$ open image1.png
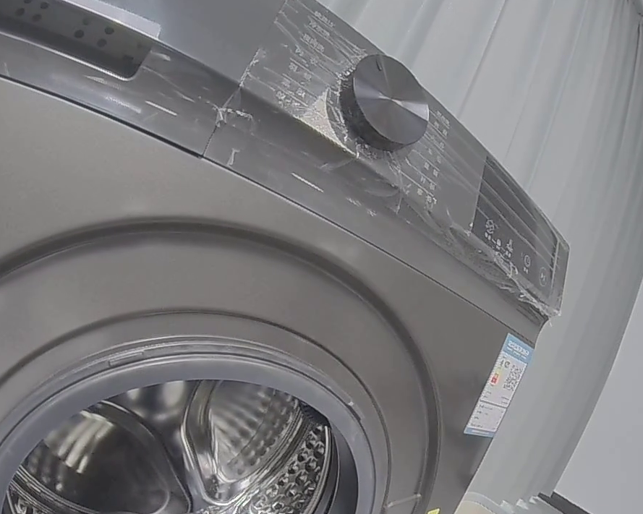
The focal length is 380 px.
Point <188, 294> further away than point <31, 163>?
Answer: yes
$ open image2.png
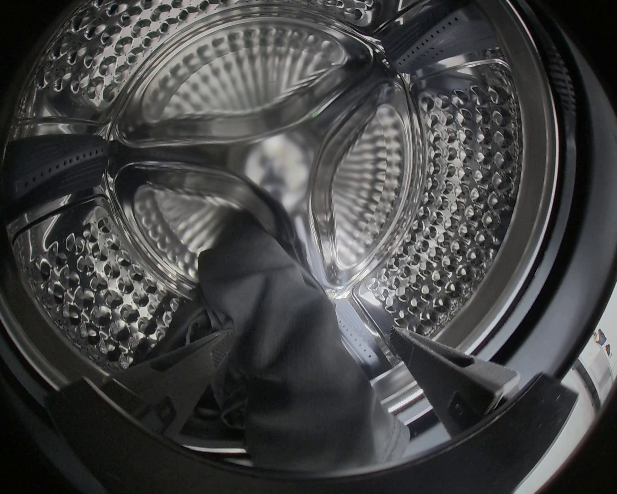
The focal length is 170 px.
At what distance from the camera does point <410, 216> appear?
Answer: roughly 28 cm
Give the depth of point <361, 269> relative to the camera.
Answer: roughly 32 cm
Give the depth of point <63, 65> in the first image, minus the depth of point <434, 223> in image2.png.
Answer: -7 cm
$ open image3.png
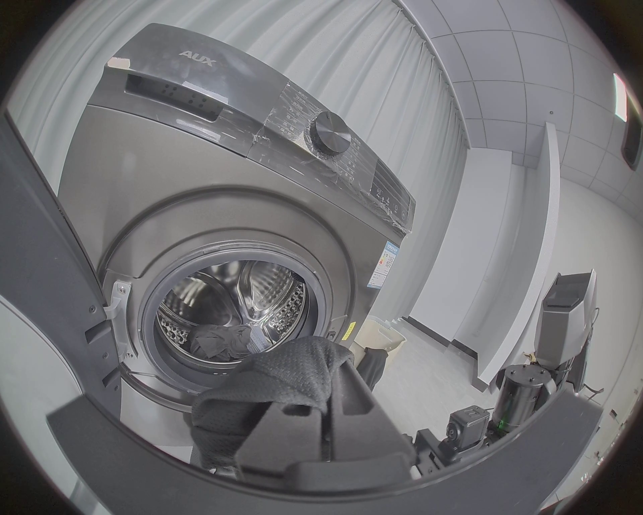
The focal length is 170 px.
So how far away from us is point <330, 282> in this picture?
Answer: roughly 32 cm
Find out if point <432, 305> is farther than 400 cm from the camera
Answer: no
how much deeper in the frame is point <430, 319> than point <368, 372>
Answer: roughly 151 cm
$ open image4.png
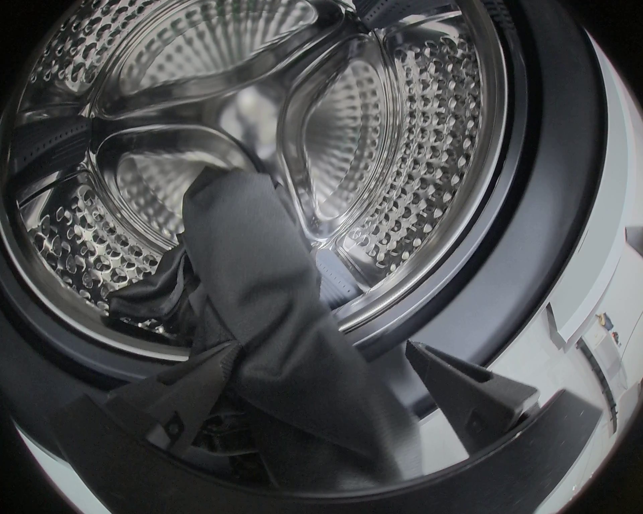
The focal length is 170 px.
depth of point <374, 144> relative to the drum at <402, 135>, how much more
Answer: roughly 4 cm
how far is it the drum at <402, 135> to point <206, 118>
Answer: roughly 30 cm
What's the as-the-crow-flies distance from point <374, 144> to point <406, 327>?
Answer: roughly 33 cm
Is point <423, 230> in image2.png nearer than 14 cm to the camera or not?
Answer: no
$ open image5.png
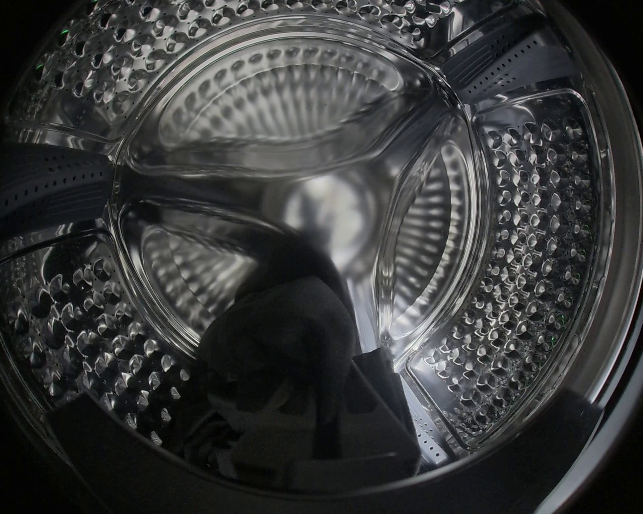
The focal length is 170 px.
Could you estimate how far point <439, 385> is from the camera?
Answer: roughly 17 cm
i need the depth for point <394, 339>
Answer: roughly 23 cm
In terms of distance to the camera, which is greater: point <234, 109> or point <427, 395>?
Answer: point <427, 395>
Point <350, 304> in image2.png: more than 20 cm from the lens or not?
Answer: yes
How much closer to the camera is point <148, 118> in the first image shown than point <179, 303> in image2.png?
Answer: 4 cm
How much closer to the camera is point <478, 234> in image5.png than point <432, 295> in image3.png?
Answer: 187 cm
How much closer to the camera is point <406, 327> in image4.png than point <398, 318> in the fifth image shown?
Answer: 12 cm
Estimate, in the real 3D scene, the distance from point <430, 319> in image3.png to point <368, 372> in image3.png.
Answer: roughly 204 cm
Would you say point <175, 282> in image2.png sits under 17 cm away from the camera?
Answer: no
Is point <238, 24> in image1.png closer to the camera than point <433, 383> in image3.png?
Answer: yes
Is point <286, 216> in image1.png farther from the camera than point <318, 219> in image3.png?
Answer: no
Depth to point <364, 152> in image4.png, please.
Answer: roughly 30 cm
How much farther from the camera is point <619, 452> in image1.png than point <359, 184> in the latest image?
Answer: 144 cm
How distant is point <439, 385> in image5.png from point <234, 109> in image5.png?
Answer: roughly 39 cm
